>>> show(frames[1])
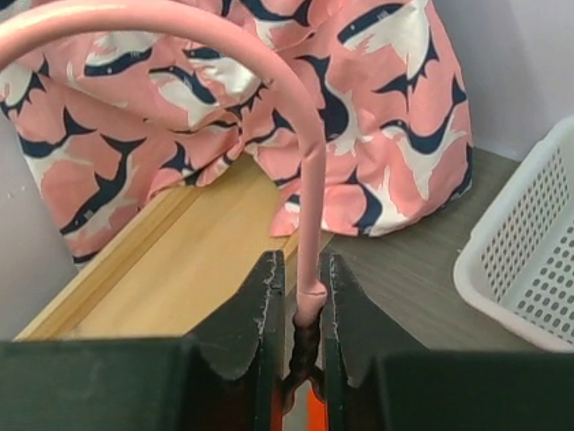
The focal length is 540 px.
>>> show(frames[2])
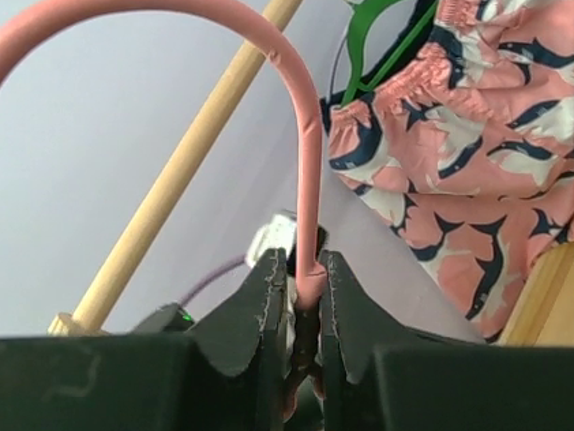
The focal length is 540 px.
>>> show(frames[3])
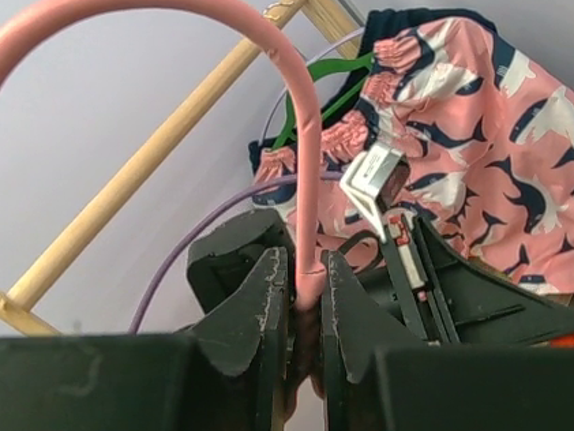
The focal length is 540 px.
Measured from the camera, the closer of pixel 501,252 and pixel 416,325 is pixel 416,325.
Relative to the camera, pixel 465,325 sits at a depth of 33.2 centimetres.
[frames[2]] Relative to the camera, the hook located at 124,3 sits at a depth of 8.7 centimetres.
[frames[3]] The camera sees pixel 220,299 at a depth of 34.2 centimetres.
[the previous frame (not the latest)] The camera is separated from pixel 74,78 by 65.0 centimetres.
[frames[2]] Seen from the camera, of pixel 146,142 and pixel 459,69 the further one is pixel 146,142.
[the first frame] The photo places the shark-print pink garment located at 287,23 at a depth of 50.3 centimetres.
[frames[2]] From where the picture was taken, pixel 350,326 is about 9.1 centimetres away.
